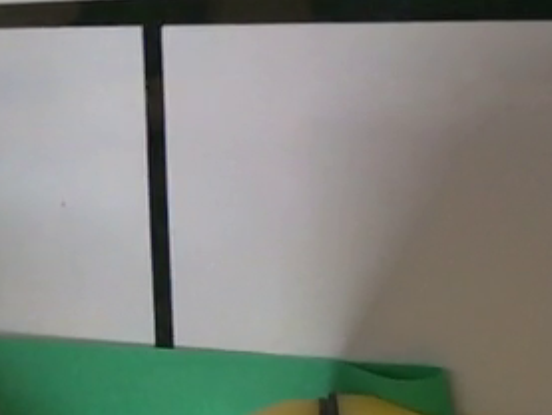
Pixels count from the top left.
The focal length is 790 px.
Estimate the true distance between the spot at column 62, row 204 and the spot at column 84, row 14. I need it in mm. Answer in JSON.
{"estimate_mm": 30}

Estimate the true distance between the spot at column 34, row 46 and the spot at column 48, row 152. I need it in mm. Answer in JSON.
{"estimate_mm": 17}

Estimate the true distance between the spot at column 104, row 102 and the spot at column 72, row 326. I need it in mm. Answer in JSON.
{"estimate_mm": 38}

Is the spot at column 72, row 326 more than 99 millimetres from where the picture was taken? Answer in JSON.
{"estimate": true}

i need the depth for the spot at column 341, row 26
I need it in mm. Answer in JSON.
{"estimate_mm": 87}

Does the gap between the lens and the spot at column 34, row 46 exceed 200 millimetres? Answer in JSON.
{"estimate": false}

